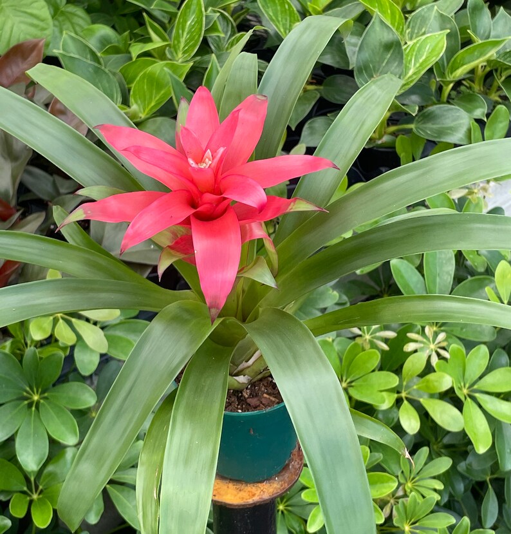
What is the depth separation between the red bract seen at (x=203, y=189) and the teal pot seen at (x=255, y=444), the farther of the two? 11.1 cm, approximately.
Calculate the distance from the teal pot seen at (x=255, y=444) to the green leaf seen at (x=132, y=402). 17.9 cm
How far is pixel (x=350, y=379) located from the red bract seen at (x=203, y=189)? approx 50.6 cm
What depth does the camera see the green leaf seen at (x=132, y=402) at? 68.8 cm or so.
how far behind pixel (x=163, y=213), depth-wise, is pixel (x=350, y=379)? 43.3 cm behind.
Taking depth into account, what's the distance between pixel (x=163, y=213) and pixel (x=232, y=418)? Close to 24.7 cm.
